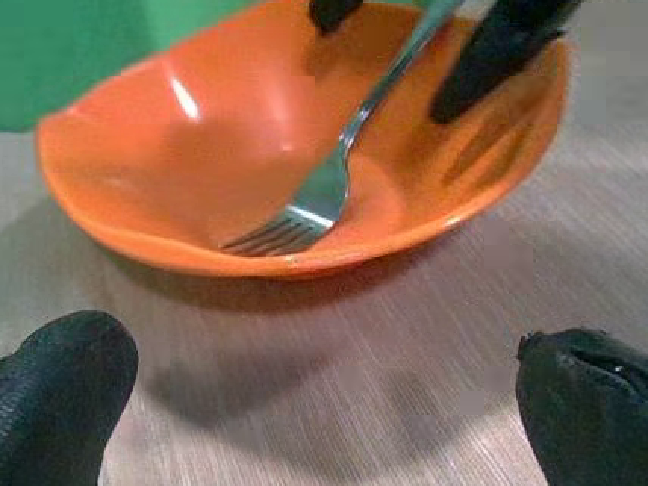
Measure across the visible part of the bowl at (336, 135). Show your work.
Physical size ≈ 18.5 cm
Endpoints: (37, 135), (553, 135)
Size in pixels = 553 - 37 = 516 px
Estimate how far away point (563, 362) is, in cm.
8.5
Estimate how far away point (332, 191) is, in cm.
25.8
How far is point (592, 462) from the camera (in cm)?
7.9
